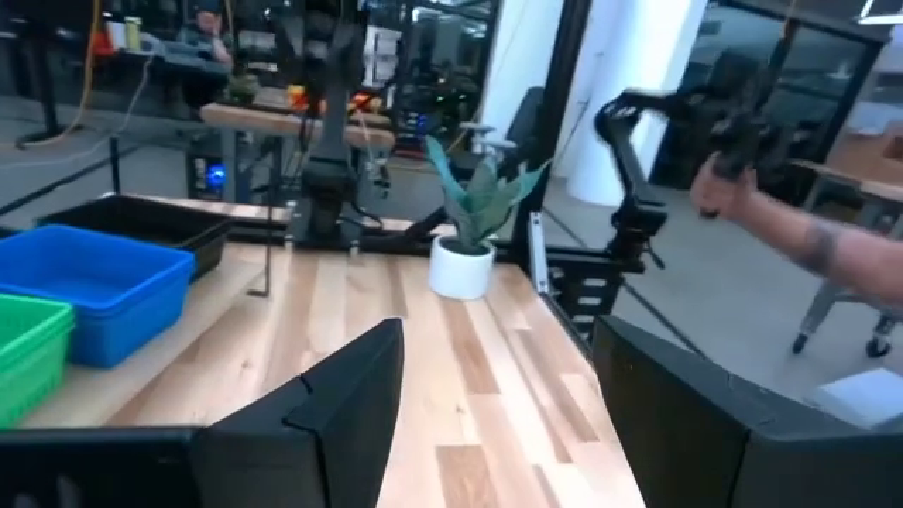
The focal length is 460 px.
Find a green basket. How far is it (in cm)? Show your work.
Location: (35, 319)
Edges: (37, 299), (37, 405)
Size in pixels = 405 - 299 = 106 px
Physical size ≈ 8.0 cm
Depth = focal length · physical size / size in pixels = 460 · 8.0 / 106 = 34.7 cm
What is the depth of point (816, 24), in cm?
447.8
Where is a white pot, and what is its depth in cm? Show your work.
Location: (459, 273)
Edges: (431, 263), (490, 273)
Size in pixels = √((490 - 431)² + (273 - 263)²) = 60 px
Physical size ≈ 9.4 cm
Depth = focal length · physical size / size in pixels = 460 · 9.4 / 60 = 72.1 cm
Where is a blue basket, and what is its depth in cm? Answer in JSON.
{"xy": [117, 275], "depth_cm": 45.7}
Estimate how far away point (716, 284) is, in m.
3.798
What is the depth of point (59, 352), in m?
0.351
